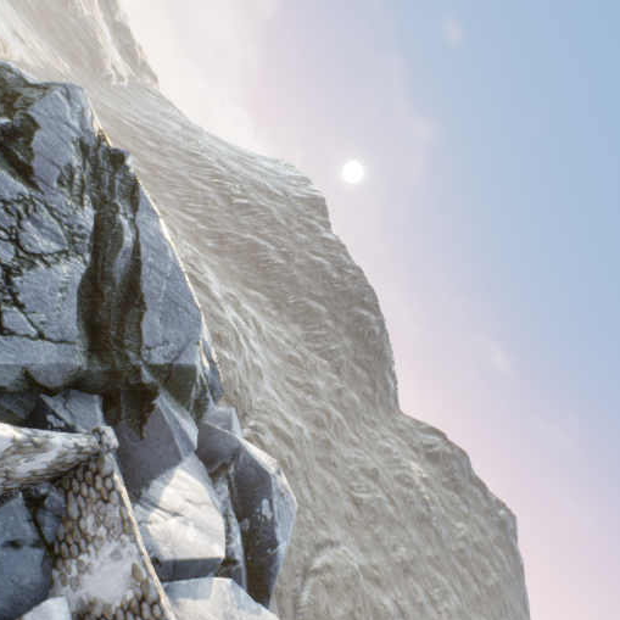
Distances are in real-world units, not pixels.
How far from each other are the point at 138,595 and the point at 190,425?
20.7 ft

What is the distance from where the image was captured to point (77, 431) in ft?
38.2

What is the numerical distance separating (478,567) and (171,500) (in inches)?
3503

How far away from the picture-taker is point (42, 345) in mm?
10313

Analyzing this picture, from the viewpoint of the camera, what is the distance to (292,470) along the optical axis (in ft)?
136

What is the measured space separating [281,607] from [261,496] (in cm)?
1470

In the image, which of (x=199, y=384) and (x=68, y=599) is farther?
(x=199, y=384)

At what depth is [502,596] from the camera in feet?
268

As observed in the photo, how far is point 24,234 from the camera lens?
36.0 feet

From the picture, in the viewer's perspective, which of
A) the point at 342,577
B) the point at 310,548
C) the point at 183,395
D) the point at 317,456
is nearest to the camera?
the point at 183,395

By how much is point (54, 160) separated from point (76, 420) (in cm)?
829

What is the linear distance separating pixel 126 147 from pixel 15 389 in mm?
79223

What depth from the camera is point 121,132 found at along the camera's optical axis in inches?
3087

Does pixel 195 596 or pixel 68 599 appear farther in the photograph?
pixel 195 596

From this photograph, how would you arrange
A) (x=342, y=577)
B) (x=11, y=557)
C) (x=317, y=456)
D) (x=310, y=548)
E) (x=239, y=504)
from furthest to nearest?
(x=317, y=456) → (x=342, y=577) → (x=310, y=548) → (x=239, y=504) → (x=11, y=557)

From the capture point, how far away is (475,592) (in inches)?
2870

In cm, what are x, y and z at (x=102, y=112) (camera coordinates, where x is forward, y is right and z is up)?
(7723, -4177, 3994)

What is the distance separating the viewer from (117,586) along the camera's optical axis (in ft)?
32.3

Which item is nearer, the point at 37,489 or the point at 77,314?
the point at 37,489

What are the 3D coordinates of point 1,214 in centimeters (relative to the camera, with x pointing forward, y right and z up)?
(1056, -836, 261)

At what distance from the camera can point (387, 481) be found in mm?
68830

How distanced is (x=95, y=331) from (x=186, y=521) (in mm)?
7334

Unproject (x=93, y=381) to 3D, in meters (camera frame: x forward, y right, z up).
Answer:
(12.53, -6.86, -2.23)
